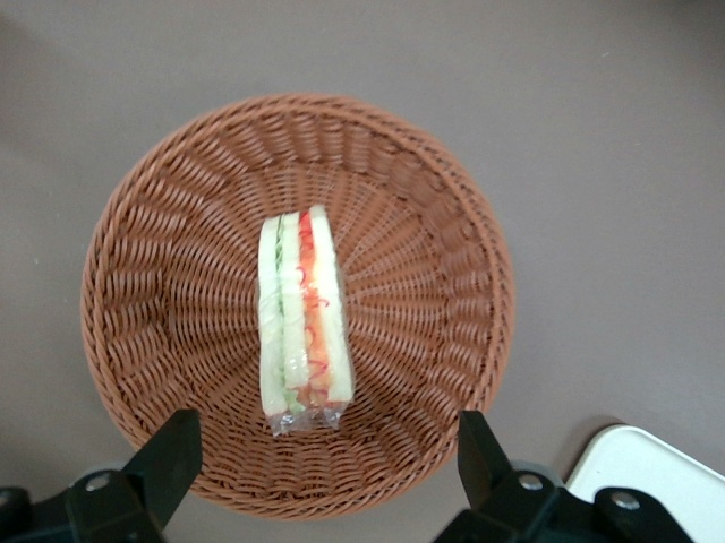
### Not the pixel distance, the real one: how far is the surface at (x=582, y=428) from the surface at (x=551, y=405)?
My estimate is 4cm.

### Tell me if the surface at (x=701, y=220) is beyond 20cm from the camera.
yep

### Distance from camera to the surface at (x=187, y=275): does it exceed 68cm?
nope

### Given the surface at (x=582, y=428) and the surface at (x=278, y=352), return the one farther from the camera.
The surface at (x=582, y=428) is the farther one.

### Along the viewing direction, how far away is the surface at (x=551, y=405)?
I'd say 37cm.

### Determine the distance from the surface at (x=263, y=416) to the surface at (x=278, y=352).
That's roughly 11cm.

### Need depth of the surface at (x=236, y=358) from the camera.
34cm from the camera.

